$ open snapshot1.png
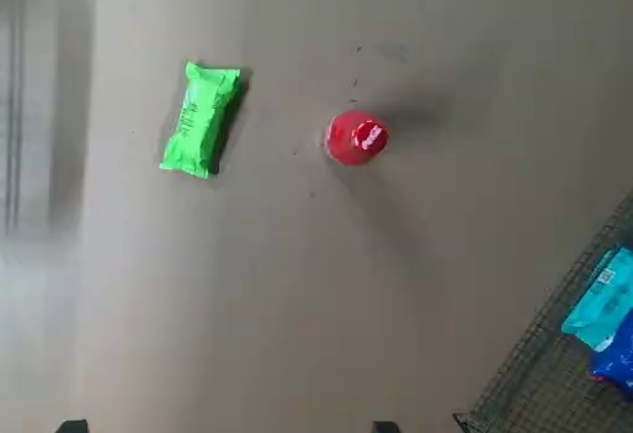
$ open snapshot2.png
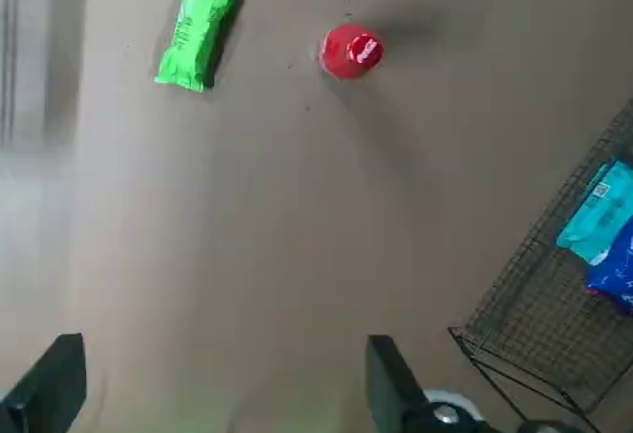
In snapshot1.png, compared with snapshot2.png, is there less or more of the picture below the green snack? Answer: less
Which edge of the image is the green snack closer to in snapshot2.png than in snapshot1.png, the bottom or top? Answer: top
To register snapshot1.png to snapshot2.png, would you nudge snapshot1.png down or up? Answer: up
